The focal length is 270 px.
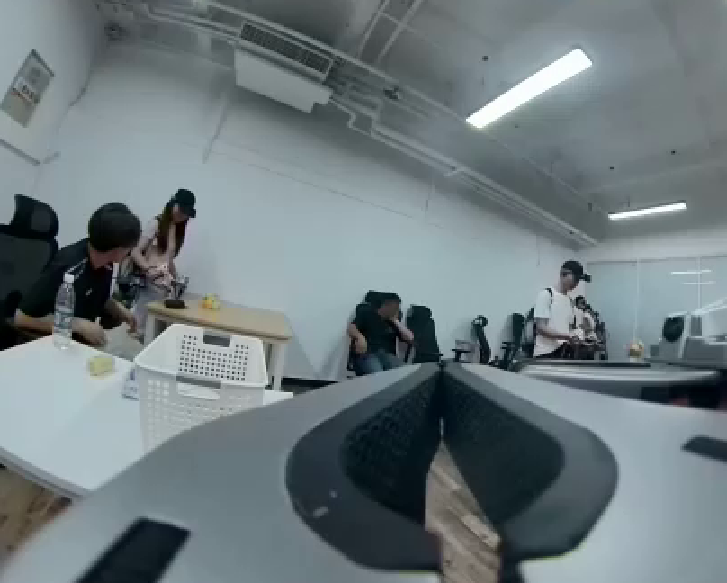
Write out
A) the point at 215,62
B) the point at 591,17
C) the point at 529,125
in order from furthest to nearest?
the point at 529,125 > the point at 215,62 > the point at 591,17

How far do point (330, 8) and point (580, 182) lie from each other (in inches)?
192.71

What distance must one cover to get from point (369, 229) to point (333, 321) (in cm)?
110.3

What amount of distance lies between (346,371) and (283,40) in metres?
3.327

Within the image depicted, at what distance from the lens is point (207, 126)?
2.443 meters

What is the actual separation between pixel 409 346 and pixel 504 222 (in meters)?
2.556

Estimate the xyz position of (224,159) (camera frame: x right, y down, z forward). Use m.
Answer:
(-1.487, -1.264, 2.552)

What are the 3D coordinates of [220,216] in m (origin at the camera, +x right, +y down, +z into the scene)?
(-1.446, -0.681, 2.621)

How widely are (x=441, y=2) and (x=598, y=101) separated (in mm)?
2164

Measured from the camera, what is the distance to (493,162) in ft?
11.146

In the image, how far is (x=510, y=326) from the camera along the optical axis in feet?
12.952

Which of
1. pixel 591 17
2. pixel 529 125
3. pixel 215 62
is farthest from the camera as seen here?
pixel 529 125

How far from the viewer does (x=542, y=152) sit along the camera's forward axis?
323.3cm

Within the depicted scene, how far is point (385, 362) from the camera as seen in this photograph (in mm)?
2607

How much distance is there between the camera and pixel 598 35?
1122mm

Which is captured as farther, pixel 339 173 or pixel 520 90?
pixel 339 173

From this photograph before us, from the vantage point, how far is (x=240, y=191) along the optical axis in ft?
8.679

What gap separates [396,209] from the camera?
3.190 meters

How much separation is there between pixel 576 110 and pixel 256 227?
13.053 ft

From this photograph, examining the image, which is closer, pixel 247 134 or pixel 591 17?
pixel 591 17

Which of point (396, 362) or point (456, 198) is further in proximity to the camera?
point (456, 198)

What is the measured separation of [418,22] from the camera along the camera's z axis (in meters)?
1.767

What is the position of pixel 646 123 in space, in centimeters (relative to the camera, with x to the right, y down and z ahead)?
(343.6, -197.8, 176.0)
